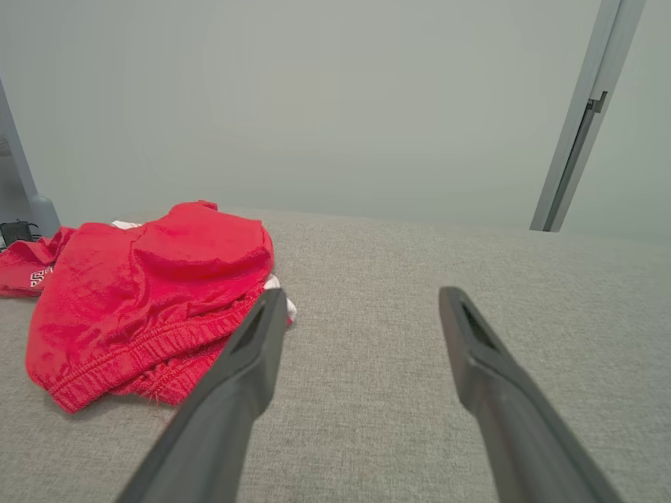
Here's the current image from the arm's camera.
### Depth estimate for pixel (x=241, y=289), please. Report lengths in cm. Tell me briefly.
That's 27.5 cm.

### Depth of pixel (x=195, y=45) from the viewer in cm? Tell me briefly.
63.6 cm from the camera.

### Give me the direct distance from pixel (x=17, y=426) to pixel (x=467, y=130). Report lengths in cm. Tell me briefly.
66.1 cm

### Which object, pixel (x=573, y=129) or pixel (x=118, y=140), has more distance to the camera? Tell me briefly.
I think pixel (x=118, y=140).

